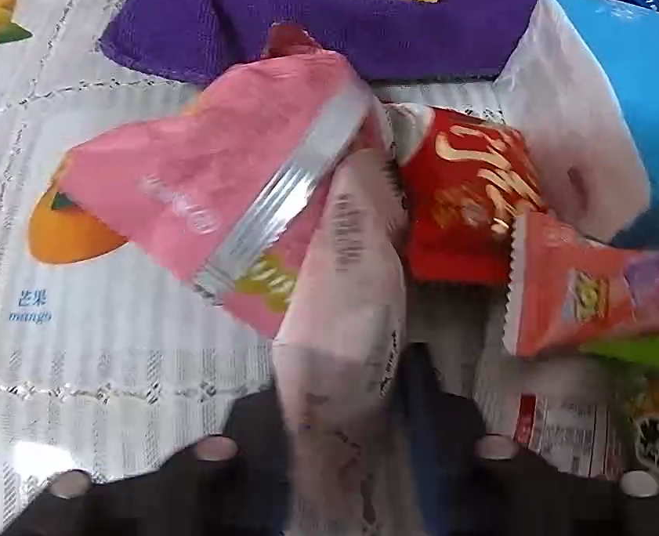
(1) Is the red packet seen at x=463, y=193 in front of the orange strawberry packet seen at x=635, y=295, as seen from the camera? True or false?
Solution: False.
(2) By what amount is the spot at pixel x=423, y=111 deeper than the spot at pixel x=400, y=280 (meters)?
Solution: 0.030 m.
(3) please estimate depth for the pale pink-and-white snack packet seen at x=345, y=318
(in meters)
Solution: 0.096 m.
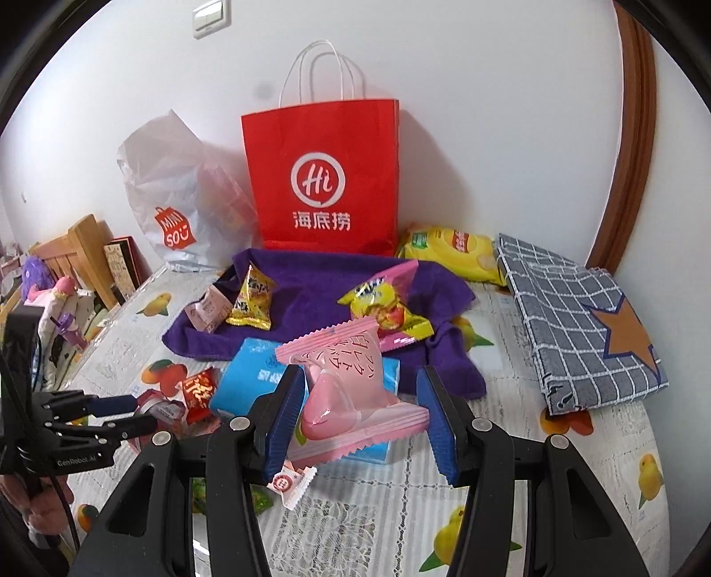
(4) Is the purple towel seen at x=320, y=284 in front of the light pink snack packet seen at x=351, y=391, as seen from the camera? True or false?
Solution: False.
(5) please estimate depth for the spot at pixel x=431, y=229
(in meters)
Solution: 0.455 m.
